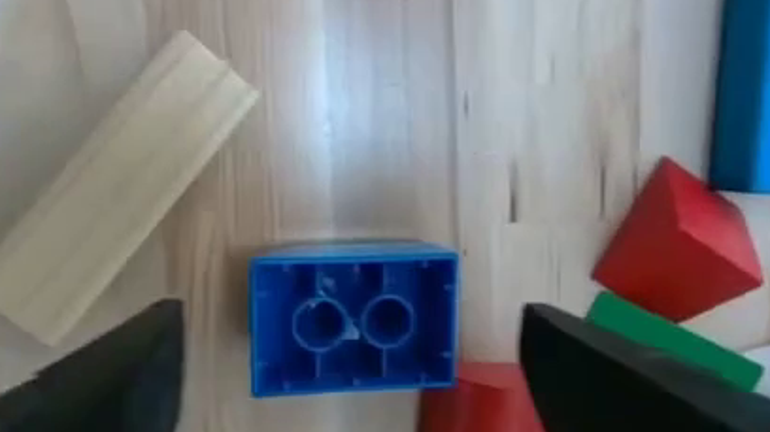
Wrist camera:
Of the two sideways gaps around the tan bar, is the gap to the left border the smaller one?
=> yes
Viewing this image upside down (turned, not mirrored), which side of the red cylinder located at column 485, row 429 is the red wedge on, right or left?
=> left
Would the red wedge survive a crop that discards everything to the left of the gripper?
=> yes
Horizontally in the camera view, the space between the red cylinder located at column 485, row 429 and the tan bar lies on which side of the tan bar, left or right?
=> right
